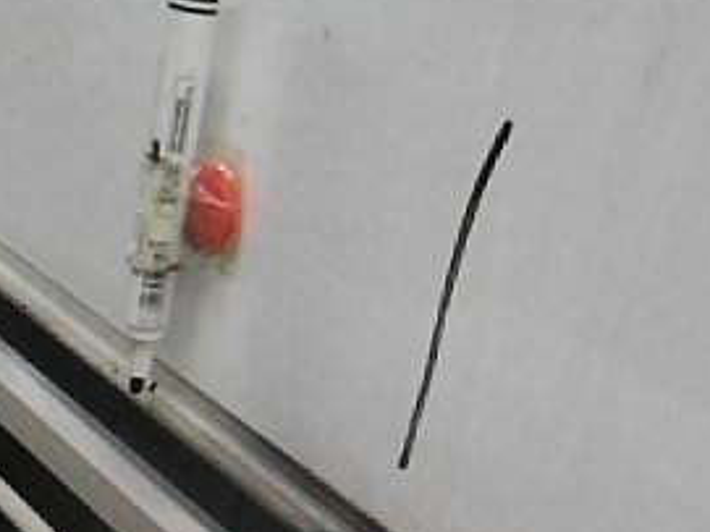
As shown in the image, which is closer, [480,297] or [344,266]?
[480,297]

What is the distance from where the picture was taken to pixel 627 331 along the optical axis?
0.301 metres

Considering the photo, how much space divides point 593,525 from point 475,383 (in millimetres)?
47

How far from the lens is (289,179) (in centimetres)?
38.2

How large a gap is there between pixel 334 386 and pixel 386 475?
31mm

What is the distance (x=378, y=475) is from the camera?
36.7 cm

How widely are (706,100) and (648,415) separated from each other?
0.073m

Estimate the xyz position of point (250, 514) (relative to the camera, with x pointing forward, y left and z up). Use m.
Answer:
(0.417, 0.034, -0.081)

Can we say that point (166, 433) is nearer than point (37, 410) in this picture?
Yes

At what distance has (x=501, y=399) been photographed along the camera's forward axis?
331mm

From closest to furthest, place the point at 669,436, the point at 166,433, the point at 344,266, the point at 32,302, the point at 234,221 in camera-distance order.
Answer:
the point at 669,436
the point at 344,266
the point at 234,221
the point at 166,433
the point at 32,302

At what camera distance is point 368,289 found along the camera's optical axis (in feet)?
1.187

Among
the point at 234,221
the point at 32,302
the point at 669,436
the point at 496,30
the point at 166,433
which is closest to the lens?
the point at 669,436

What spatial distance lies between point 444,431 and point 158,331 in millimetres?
110

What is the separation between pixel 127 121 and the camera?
440 mm

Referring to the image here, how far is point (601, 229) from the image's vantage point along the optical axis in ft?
0.997

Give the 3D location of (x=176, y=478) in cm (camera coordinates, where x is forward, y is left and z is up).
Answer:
(45.4, 6.4, -7.6)

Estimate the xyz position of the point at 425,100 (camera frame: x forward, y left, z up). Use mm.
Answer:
(339, -18, 43)

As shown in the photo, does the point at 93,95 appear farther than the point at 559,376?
Yes

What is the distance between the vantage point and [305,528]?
38.7 centimetres

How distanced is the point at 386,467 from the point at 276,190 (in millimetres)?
89

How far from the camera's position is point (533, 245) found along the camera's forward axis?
318 mm

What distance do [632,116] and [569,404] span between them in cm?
7.1
